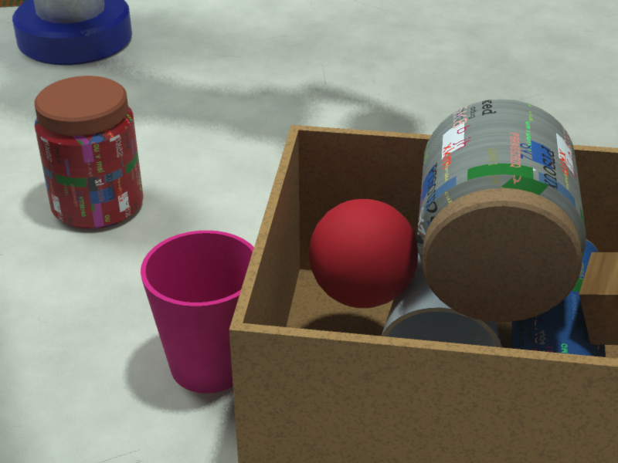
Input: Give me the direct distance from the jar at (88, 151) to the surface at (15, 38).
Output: Approx. 14.7 inches
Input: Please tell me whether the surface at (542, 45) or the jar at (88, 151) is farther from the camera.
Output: The surface at (542, 45)
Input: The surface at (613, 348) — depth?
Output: Approx. 25.4 inches
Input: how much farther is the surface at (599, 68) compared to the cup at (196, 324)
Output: Approx. 15.5 inches
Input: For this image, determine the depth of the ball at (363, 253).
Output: Approx. 22.3 inches
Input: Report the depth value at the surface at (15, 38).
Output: Approx. 40.2 inches
